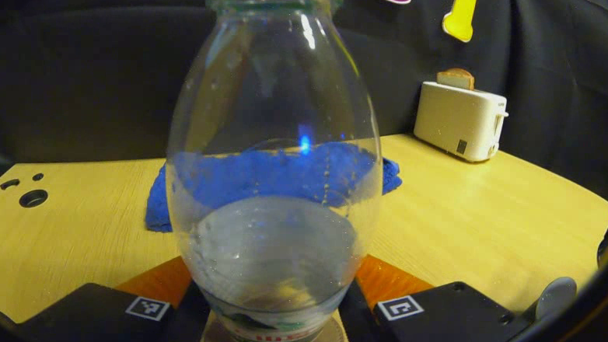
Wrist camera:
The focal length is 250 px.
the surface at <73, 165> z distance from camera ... 0.293 m.
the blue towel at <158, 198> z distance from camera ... 0.274 m.
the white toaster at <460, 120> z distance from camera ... 0.487 m.
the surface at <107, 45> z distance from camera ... 0.222 m.
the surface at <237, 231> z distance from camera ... 0.069 m.
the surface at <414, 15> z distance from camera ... 0.420 m.
